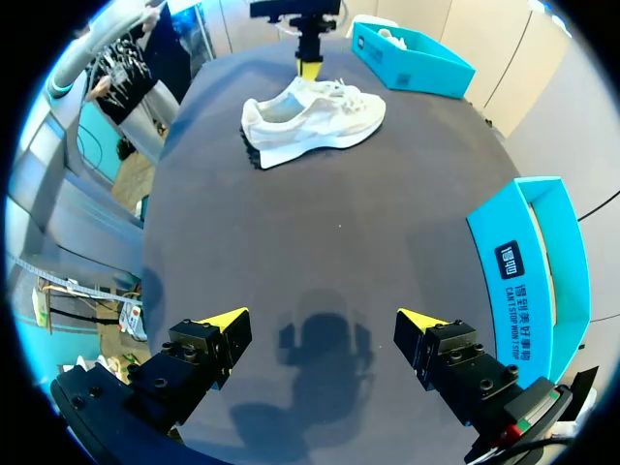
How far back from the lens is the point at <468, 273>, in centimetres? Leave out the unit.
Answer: 29
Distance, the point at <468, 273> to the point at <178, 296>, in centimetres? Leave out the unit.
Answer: 50
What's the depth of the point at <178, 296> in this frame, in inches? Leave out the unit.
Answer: 11
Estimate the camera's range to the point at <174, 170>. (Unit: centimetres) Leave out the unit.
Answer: 35
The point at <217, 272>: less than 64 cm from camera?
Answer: Yes
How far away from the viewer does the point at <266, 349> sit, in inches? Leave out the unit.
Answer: 10
